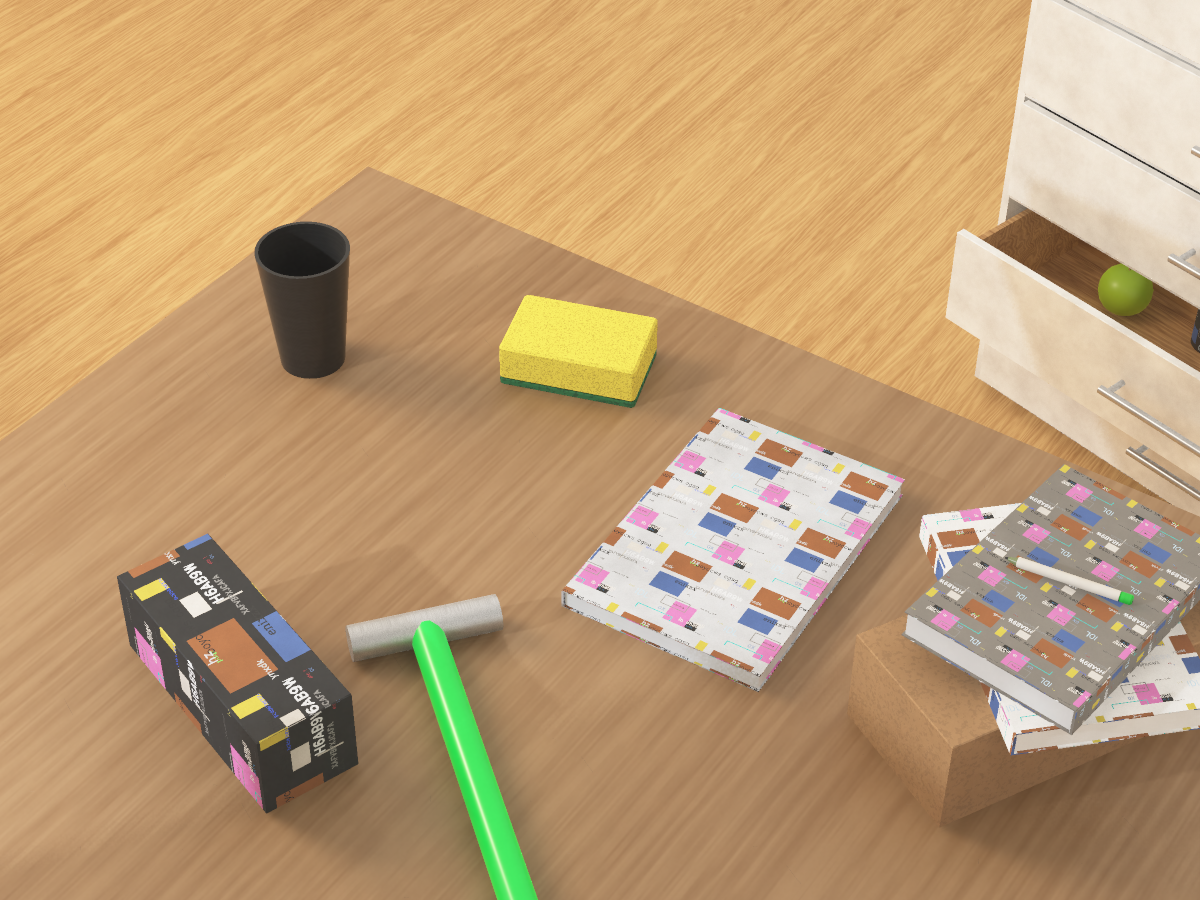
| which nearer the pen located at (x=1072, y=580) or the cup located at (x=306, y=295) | The pen. |
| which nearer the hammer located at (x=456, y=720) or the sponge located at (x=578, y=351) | The hammer. |
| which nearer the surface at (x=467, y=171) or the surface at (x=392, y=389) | The surface at (x=392, y=389). |
